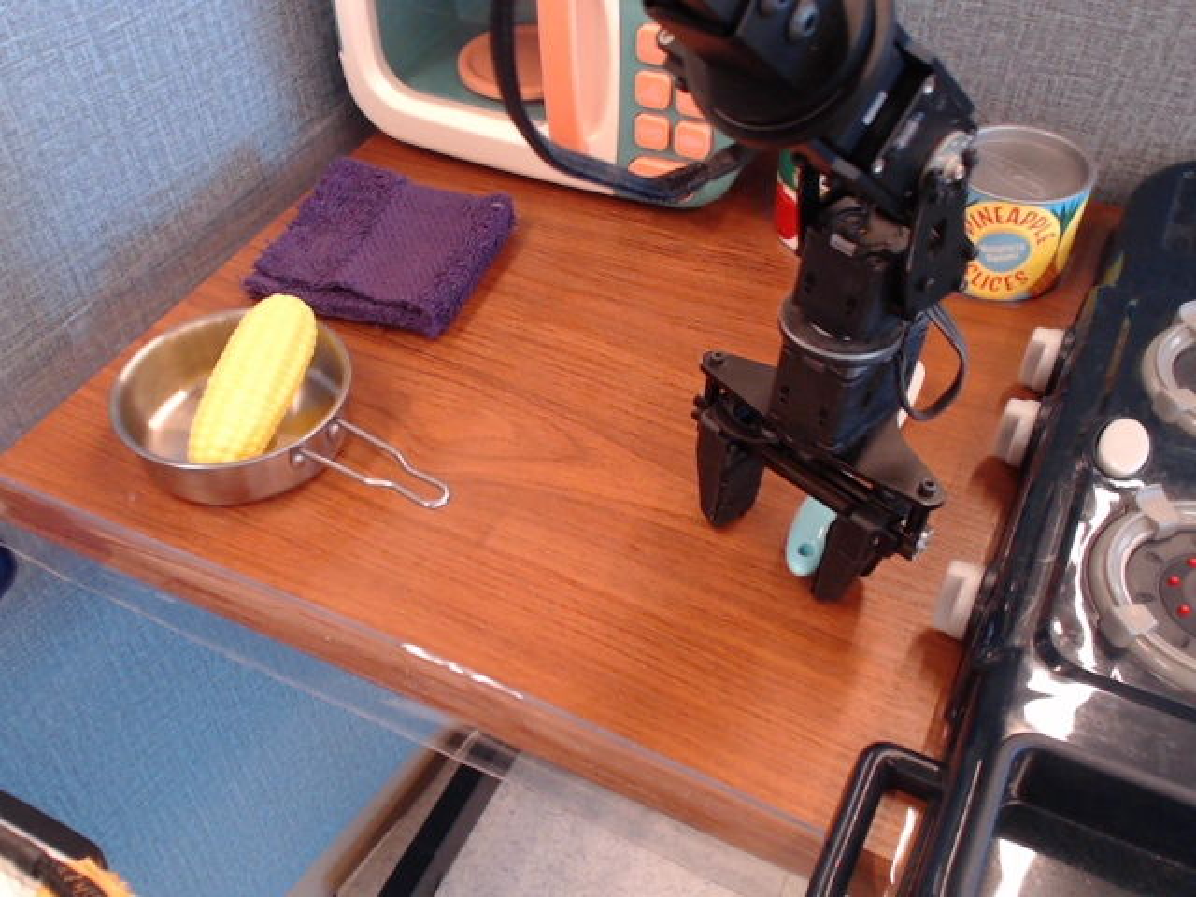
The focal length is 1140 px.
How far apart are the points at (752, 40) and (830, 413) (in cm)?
17.3
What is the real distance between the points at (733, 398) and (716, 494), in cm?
4.0
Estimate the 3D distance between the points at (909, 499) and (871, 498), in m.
0.017
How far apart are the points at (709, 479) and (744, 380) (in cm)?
4.5
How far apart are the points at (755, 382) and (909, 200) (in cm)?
11.4
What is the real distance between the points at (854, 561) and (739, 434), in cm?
6.3
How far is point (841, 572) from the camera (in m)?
0.402
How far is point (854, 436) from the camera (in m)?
0.390
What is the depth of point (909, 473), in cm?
38.0
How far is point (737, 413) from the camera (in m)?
0.418
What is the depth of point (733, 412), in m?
0.419
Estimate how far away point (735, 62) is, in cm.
23.8
